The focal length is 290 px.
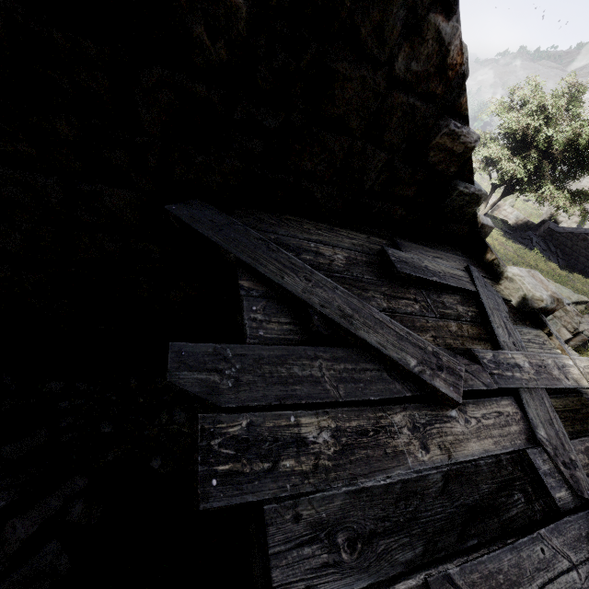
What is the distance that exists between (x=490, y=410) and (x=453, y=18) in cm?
292

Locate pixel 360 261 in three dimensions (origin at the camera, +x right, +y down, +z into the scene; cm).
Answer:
(66, -33, 297)

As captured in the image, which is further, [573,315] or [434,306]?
[573,315]

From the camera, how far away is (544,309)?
3777 mm

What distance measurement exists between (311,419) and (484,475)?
1238 millimetres

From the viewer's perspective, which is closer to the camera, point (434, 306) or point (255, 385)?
point (255, 385)

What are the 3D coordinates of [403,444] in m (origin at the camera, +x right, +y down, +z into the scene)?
(0.65, 0.90, 1.76)

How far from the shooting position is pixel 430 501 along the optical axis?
162 cm

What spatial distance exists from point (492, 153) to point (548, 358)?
2431 cm

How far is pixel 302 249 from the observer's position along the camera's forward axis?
106 inches

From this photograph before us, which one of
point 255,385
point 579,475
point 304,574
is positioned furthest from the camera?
point 579,475

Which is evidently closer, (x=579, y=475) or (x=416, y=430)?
(x=416, y=430)

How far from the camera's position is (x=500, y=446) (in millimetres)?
2068

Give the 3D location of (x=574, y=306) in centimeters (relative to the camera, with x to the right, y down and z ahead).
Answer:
(1592, 65, 1673)

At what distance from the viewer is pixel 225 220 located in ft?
7.96

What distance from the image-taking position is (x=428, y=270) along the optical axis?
3.24m

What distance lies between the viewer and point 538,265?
812 inches

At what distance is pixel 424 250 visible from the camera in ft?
12.1

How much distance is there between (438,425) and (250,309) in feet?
4.83

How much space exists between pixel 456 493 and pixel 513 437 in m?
0.84

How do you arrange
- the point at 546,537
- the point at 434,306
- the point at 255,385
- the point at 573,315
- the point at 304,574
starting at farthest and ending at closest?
the point at 573,315 → the point at 434,306 → the point at 546,537 → the point at 255,385 → the point at 304,574

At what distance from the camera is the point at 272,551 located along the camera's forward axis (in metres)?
1.20

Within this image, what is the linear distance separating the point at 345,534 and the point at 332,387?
0.69m
